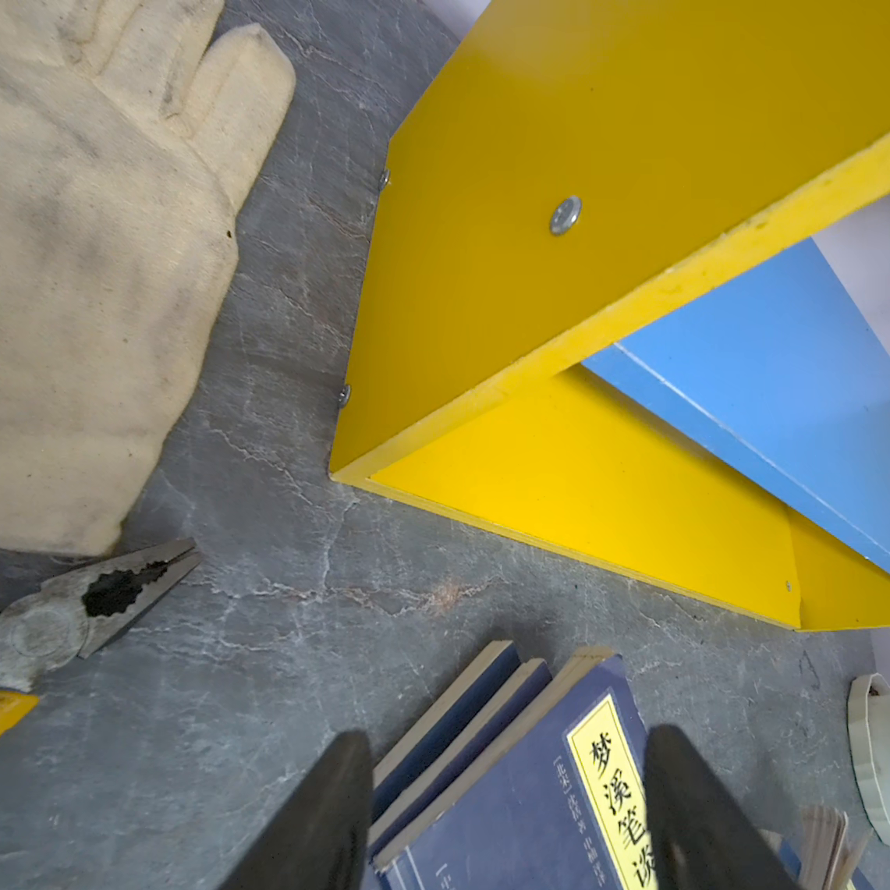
1. Hey, if I nudge the gripper 2 inches forward, are the fingertips going to end up short of the label at (597, 739)?
Yep
2. Assuming the camera doesn't move, which way should the label at (597, 739) be pushed sideways so it sits in the horizontal centre of the image?
Left
3. In the camera image, which side of the navy book at (524, 856) is the gripper on: left or right?
Left
